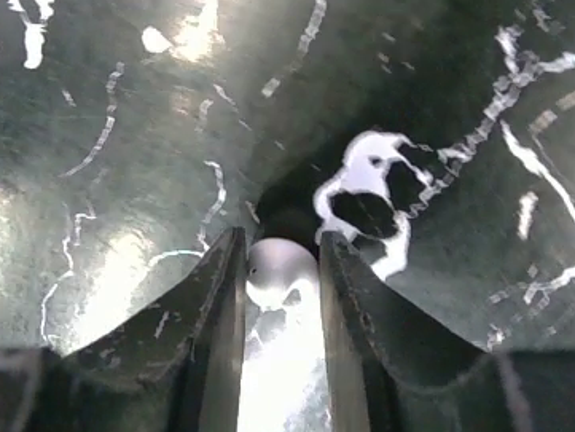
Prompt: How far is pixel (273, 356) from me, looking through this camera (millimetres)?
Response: 176mm.

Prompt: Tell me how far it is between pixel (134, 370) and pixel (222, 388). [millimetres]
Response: Looks like 36mm.

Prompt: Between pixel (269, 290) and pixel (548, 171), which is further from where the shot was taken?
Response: The more distant is pixel (269, 290).

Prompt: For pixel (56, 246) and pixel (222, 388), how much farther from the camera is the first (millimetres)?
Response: 71mm, approximately.

